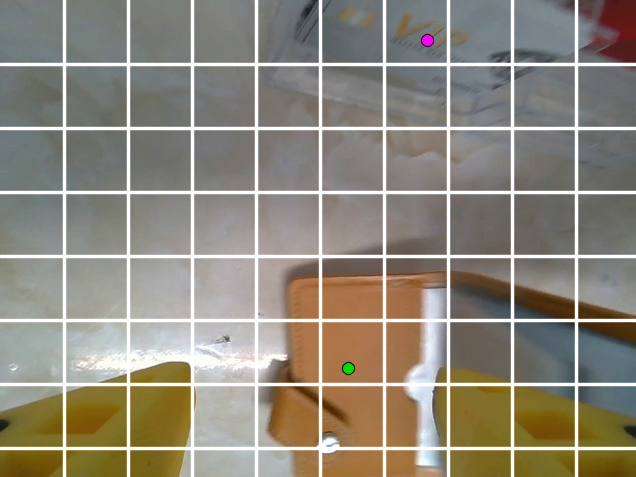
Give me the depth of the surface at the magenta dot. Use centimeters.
About 14 cm.
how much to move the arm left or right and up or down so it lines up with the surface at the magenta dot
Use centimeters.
Right: 4 cm, up: 8 cm.
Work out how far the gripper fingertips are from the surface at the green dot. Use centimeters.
About 9 cm.
